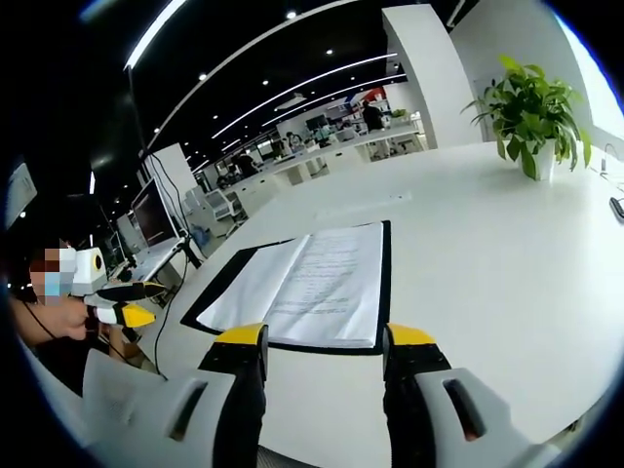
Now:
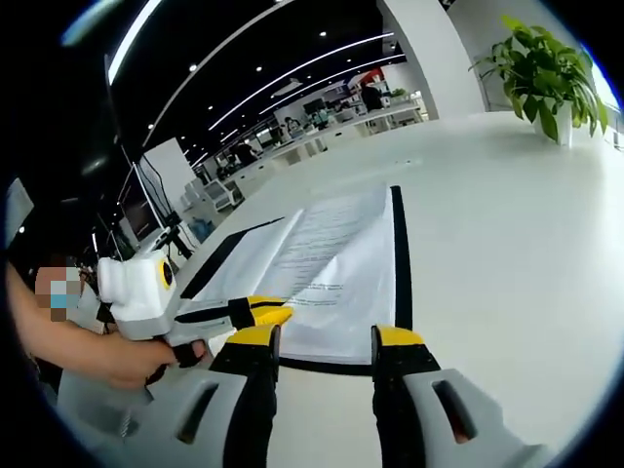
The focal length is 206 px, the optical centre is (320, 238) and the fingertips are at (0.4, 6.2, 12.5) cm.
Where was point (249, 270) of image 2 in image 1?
[266, 283]
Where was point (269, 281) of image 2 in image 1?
[286, 292]
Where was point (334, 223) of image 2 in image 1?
[337, 250]
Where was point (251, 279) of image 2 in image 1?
[269, 290]
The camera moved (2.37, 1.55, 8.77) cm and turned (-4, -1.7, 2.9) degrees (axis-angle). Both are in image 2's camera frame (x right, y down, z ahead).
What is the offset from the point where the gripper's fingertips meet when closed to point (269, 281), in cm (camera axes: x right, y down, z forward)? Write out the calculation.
Same point in image 1: (286, 292)
Lens distortion: small
Corrected for the turn = (286, 292) rotated by (4, 1.7, -2.9) degrees = (295, 278)
Parallax in x = 295 - 269 = 26 px
Pixels from centre = 295 - 320 = -25 px
Depth = (focal length · move right - pixels from centre · move ahead) / parallax = (206 · 2.37 - (-25) · 8.77) / 26 = (488.22 - (-219.25)) / 26 = 707.47 / 26 = 27.2 cm
Right of the camera ≈ -7.0 cm
Down from the camera ≈ 5.8 cm
Offset = (right, down, depth) - fingertips = (-7.0, 5.8, 27.2) - (0.4, 6.2, 12.5) = (-7.4, -0.4, 14.7) cm
Between the fingers? no
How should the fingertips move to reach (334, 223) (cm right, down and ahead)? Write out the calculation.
Same point in image 1: (337, 250)
Lens distortion: too large to triangulate
Estimated depth ≈ 32.1 cm
Right of the camera = (x - centre x) · depth / focal length = (334 - 320) · 32.1 / 206 = 2.2 cm
Down from the camera = (y - centre y) · depth / focal length = (223 - 238) · 32.1 / 206 = -2.3 cm
Offset = (right, down, depth) - fingertips = (2.2, -2.3, 32.1) - (0.4, 6.2, 12.5) = (1.8, -8.5, 19.6) cm
Between the fingers? no
